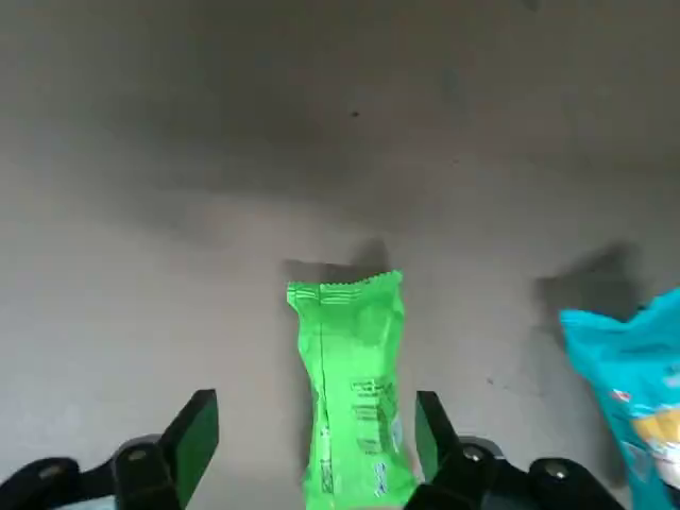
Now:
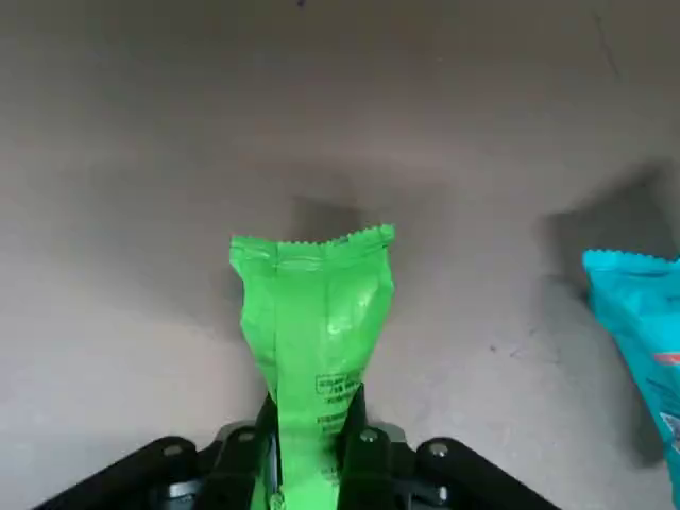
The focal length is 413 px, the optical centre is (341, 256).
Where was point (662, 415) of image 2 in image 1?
[625, 444]
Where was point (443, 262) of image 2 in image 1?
[452, 312]
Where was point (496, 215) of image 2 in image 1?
[495, 277]
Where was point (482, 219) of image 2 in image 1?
[484, 280]
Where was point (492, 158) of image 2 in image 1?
[493, 234]
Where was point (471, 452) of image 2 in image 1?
on the gripper
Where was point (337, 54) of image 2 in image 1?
[378, 151]
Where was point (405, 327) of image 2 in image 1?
[420, 361]
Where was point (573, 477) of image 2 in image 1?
hidden
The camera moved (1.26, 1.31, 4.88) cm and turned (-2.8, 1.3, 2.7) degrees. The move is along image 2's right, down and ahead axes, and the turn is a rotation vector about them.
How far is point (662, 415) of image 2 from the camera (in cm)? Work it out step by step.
Same point in image 1: (625, 444)
Lens distortion: small
Corrected for the turn = (625, 444) rotated by (2.8, -1.3, -2.7) degrees = (614, 405)
Parallax in x = 614 - 662 = -48 px
Pixels from centre = 614 - 341 = 273 px
Depth = (focal length · move right - pixels from centre · move ahead) / parallax = (413 · 1.26 - 273 · 4.88) / (-48) = (520.38 - 1332.24) / (-48) = -811.86 / (-48) = 16.9 cm
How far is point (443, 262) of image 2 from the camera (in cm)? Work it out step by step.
Same point in image 1: (452, 312)
Lens distortion: small
Corrected for the turn = (452, 312) rotated by (2.8, -1.3, -2.7) degrees = (443, 286)
Parallax in y = 286 - 262 = 24 px
Pixels from centre = 286 - 256 = 30 px
Depth = (focal length · move down - pixels from centre · move ahead) / parallax = (413 · 1.31 - 30 · 4.88) / 24 = (541.03 - 146.4) / 24 = 394.63 / 24 = 16.4 cm
